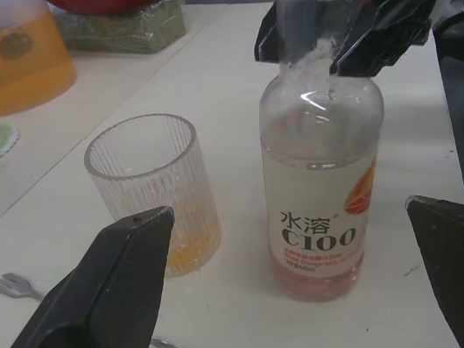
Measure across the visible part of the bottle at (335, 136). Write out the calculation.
Actual span ≈ 5.4 cm
Edges: (261, 136), (378, 136)
Span in the image = 378 - 261 = 117 px
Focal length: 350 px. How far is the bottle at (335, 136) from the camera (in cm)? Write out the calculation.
Distance = focal length × actual span / span in the image = 350 × 5.4 / 117 = 16.2 cm
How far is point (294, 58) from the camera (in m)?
0.144
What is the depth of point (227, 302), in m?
0.225
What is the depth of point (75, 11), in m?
0.528
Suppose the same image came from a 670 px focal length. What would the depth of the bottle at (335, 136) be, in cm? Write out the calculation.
Distance = focal length × actual span / span in the image = 670 × 5.4 / 117 = 30.9 cm
